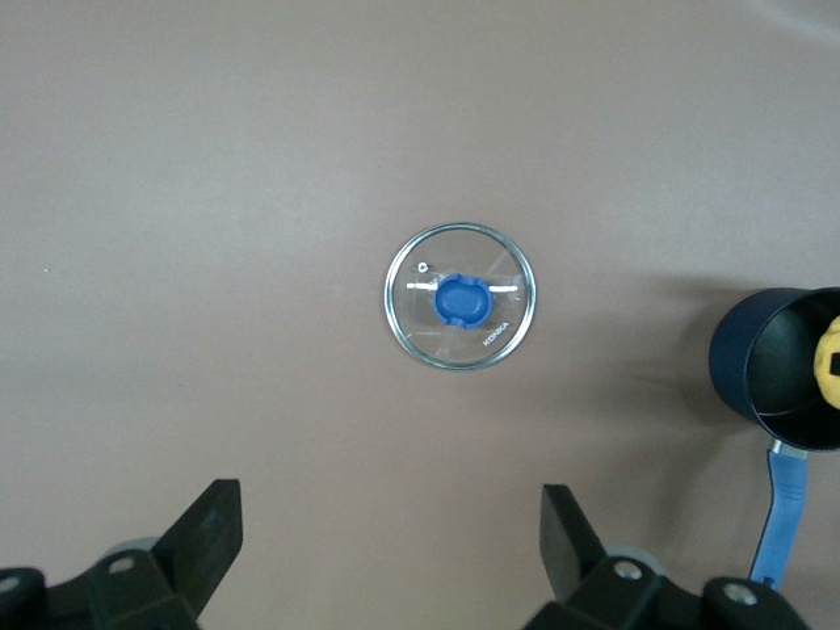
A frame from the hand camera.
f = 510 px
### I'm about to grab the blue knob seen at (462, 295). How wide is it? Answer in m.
Probably around 0.061 m.

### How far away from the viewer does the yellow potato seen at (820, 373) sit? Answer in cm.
50.5 cm from the camera.

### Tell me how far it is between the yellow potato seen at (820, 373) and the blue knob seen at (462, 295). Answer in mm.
I get 367 mm.

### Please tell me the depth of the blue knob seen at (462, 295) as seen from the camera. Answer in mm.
I'd say 534 mm.

